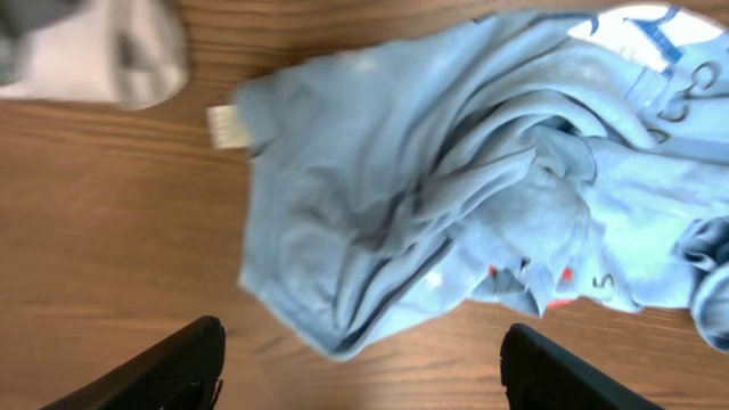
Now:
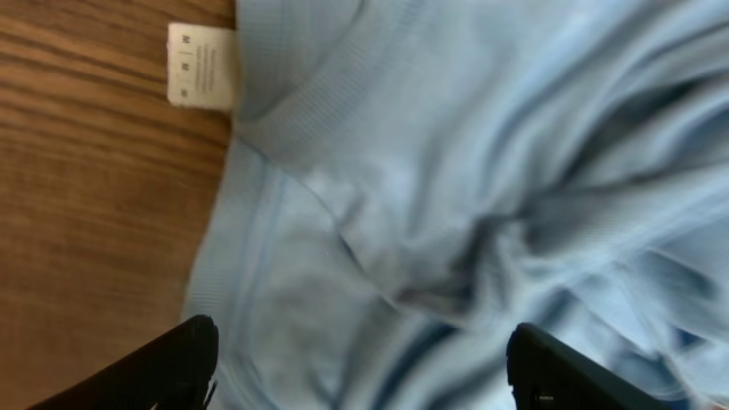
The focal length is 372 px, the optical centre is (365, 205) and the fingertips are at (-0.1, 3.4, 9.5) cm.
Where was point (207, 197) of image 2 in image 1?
[246, 195]
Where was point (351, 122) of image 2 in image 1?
[310, 146]
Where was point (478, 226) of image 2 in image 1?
[396, 197]
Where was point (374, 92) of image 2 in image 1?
[318, 128]
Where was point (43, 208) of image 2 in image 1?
[170, 208]
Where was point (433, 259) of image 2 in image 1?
[372, 218]
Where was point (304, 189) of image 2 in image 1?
[293, 186]
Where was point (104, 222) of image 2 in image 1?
[198, 212]
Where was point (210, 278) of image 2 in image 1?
[254, 237]
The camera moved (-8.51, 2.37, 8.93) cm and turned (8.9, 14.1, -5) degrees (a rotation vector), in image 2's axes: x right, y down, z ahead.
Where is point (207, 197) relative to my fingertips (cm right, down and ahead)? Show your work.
Same point in image 1: (246, 195)
Lens distortion: small
With the camera's turn undone = (246, 195) rotated by (-8.9, -14.1, 5) degrees = (132, 240)
Shift in x = 132 − 207 = -75 px
Pixels from centre = 132 − 365 = -233 px
Depth = (focal length × move right − pixels from centre × move ahead) / shift = (372 × (-8.51) − (-233) × 8.93) / (-75) = (-3165.72 − (-2080.69)) / (-75) = -1085.03 / (-75) = 14.5 cm
Right of the camera = (x − centre x) × depth / focal length = (207 − 365) × 14.5 / 372 = -6.2 cm
Down from the camera = (y − centre y) × depth / focal length = (197 − 205) × 14.5 / 372 = -0.3 cm
Offset = (right, down, depth) − fingertips = (-6.2, -0.3, 14.5) − (-0.1, 3.4, 9.5) = (-6.1, -3.7, 5.0) cm
Would the fingertips close on that exact spot? no
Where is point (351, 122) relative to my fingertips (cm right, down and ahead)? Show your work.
Same point in image 1: (310, 146)
Lens distortion: small
With the camera's turn undone = (310, 146) rotated by (-8.9, -14.1, 5) degrees = (216, 194)
Shift in x = 216 − 351 = -135 px
Pixels from centre = 216 − 365 = -149 px
Depth = (focal length × move right − pixels from centre × move ahead) / shift = (372 × (-8.51) − (-149) × 8.93) / (-135) = (-3165.72 − (-1330.57)) / (-135) = -1835.15 / (-135) = 13.6 cm
Right of the camera = (x − centre x) × depth / focal length = (351 − 365) × 13.6 / 372 = -0.5 cm
Down from the camera = (y − centre y) × depth / focal length = (122 − 205) × 13.6 / 372 = -3.0 cm
Offset = (right, down, depth) − fingertips = (-0.5, -3.0, 13.6) − (-0.1, 3.4, 9.5) = (-0.4, -6.4, 4.1) cm
Would the fingertips close on that exact spot? no
